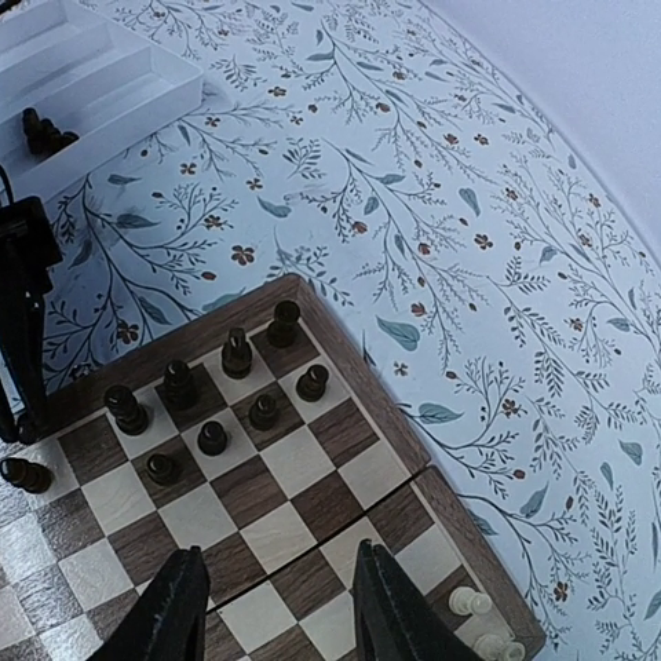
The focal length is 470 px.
Q1. offset fingertips→the board seen at column 39, row 577, gripper frame, all three axes
Report lengths in centimeters. Round it. Write numbers in words.
A1. Twelve centimetres to the left, then eleven centimetres down, then six centimetres forward

Q2. Please check if the fingers are aligned to the dark pawn seen at column 237, row 350 within 1 centimetre.
A2. No

Q3. Depth estimate for the dark pawn seen at column 237, row 350, please. Report lengths in centimeters. Round it. Write numbers in words.
A3. Twenty-three centimetres

